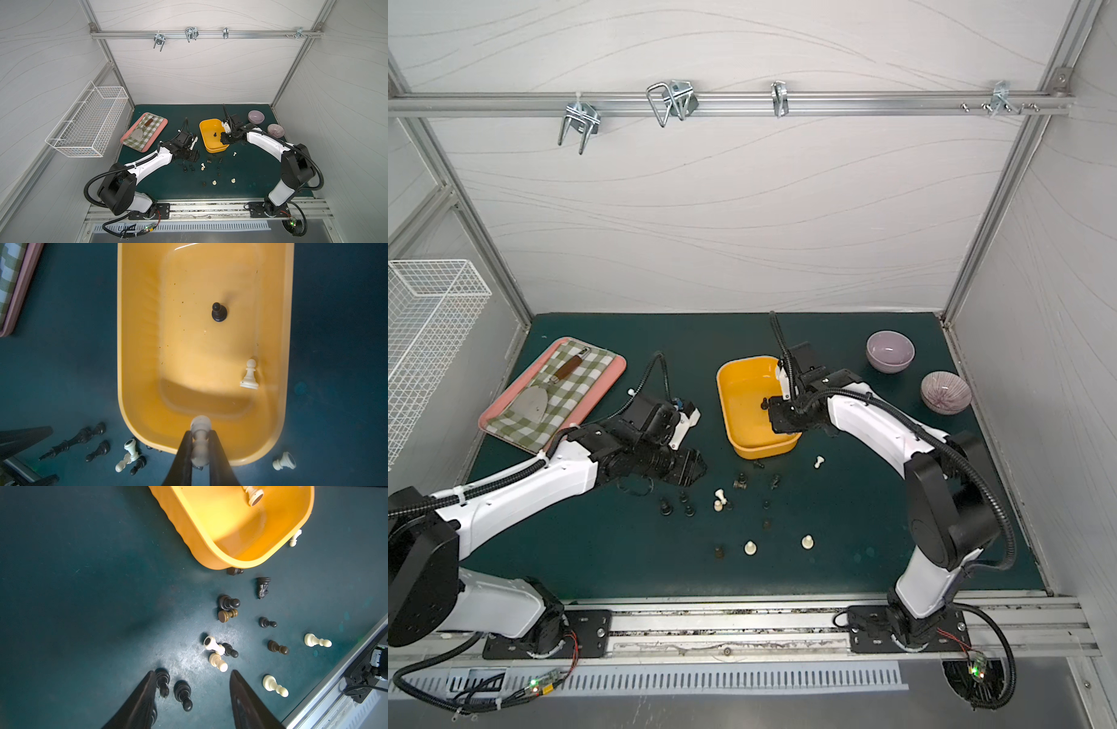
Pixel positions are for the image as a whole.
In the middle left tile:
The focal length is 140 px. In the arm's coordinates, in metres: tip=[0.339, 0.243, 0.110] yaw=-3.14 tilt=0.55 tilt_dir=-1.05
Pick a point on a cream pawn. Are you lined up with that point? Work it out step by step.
Cream pawn: pixel (201, 425)
Going straight down, the gripper lands at: (216, 403)
Error right in the picture ≈ 0.004 m
Error up in the picture ≈ 0.012 m, after correcting for the viewing angle (in raw pixels, the point is below the landing spot)
Picture right, in the arm's axes = (cos(yaw), sin(yaw)) = (cos(-3.14), sin(-3.14)) = (-1.000, -0.002)
Picture up, in the arm's axes = (-sin(yaw), cos(yaw)) = (0.002, -1.000)
Move = error right · picture right + error up · picture up = 0.004 · (-1.000, -0.002) + 0.012 · (0.002, -1.000) = (-0.004, -0.012) m
New position = tip + move = (0.339, 0.243) + (-0.004, -0.012) = (0.335, 0.231) m
Distance to move = √((-0.004)² + (-0.012)²) = 0.013 m
Lined up (within 0.02 m)? 0.013 < 0.02, so yes
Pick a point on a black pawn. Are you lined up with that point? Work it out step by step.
Black pawn: pixel (218, 312)
Going straight down, the gripper lands at: (216, 403)
Error right in the picture ≈ 0.005 m
Error up in the picture ≈ 0.108 m
Picture right, in the arm's axes = (cos(yaw), sin(yaw)) = (cos(-3.14), sin(-3.14)) = (-1.000, -0.002)
Picture up, in the arm's axes = (-sin(yaw), cos(yaw)) = (0.002, -1.000)
Move = error right · picture right + error up · picture up = 0.005 · (-1.000, -0.002) + 0.108 · (0.002, -1.000) = (-0.005, -0.108) m
New position = tip + move = (0.339, 0.243) + (-0.005, -0.108) = (0.334, 0.135) m
Distance to move = √((-0.005)² + (-0.108)²) = 0.108 m
Lined up (within 0.02 m)? 0.108 ≥ 0.02, so no
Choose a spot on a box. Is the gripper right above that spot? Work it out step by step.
Box: pixel (120, 348)
Going straight down, the gripper lands at: (216, 403)
Error right in the picture ≈ -0.094 m
Error up in the picture ≈ 0.065 m
Picture right, in the arm's axes = (cos(yaw), sin(yaw)) = (cos(-3.14), sin(-3.14)) = (-1.000, -0.002)
Picture up, in the arm's axes = (-sin(yaw), cos(yaw)) = (0.002, -1.000)
Move = error right · picture right + error up · picture up = -0.094 · (-1.000, -0.002) + 0.065 · (0.002, -1.000) = (0.094, -0.065) m
New position = tip + move = (0.339, 0.243) + (0.094, -0.065) = (0.433, 0.178) m
Distance to move = √(0.094² + (-0.065)²) = 0.114 m
Lined up (within 0.02 m)? 0.114 ≥ 0.02, so no
